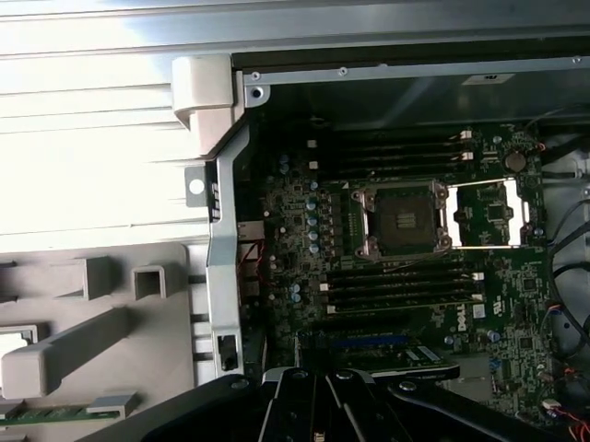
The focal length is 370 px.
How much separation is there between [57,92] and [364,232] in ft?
1.121

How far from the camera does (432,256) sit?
14.08 inches

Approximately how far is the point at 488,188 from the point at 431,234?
75 mm

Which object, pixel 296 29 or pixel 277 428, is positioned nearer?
pixel 277 428

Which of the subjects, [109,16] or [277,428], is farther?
[109,16]

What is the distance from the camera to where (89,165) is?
14.52 inches

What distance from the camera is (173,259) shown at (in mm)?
367

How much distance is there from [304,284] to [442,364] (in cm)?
13.7

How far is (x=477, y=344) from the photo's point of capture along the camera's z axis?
36.1cm

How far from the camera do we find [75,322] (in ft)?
1.187

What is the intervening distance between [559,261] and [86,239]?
1.597 ft

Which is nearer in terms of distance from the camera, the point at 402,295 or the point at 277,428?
the point at 277,428

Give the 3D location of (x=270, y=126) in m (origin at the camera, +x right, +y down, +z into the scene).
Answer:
(-0.020, -0.092, 0.331)

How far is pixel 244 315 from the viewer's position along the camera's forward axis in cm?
32.4

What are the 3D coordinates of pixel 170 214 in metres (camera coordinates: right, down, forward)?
(-0.125, -0.014, 0.370)

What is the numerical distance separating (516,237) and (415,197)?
94mm

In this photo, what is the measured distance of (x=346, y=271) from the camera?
0.354m

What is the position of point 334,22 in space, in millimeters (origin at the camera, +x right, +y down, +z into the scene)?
(42, -211, 371)

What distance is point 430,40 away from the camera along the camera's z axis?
372 millimetres

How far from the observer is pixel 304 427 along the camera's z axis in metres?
0.082

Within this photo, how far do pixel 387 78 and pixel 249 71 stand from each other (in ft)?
0.260
